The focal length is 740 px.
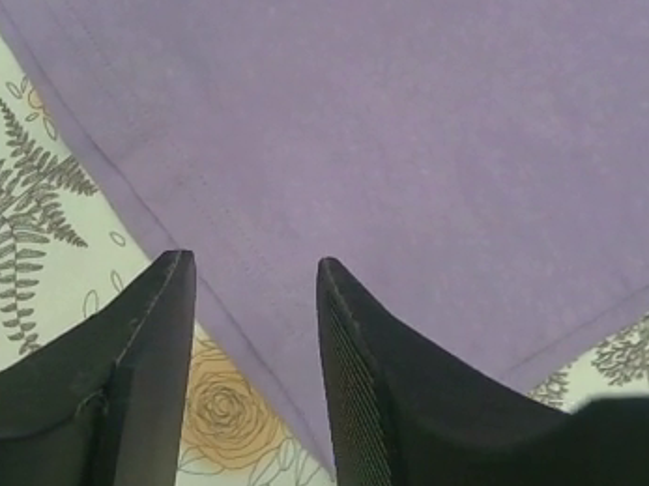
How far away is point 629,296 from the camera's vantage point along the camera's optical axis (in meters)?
0.232

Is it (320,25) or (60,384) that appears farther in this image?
(320,25)

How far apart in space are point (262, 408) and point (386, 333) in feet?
0.505

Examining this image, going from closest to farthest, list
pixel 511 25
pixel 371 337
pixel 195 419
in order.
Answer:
pixel 371 337, pixel 511 25, pixel 195 419

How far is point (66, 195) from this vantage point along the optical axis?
248mm

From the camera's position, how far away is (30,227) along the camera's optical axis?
9.87 inches

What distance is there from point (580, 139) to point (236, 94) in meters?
0.109

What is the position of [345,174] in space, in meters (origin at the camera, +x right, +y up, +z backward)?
(0.006, 0.022, -0.237)

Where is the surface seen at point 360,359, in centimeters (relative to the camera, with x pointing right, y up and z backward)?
(0.4, -1.4, -9.3)

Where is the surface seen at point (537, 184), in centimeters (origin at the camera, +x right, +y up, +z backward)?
(6.5, 1.8, -23.1)

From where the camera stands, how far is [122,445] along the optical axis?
75 mm

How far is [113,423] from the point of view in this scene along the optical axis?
2.83 inches

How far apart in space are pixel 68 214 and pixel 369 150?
0.106m

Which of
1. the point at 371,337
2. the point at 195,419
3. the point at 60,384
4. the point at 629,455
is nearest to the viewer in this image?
the point at 629,455

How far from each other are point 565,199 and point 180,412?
0.147m

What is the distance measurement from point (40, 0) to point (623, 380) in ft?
0.747

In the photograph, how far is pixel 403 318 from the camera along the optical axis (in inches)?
9.43

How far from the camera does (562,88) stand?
228 mm

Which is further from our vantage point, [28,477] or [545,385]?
[545,385]

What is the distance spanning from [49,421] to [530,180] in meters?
0.191

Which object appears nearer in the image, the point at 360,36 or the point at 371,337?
the point at 371,337

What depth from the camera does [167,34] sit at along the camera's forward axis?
0.786 feet

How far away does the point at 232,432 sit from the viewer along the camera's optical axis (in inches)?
9.80
